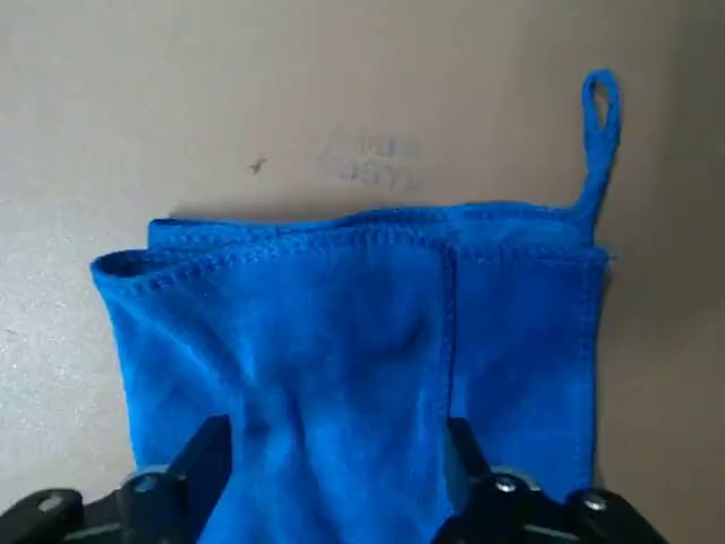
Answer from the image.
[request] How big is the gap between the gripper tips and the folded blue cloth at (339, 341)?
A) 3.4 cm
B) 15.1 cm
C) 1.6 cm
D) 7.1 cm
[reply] A
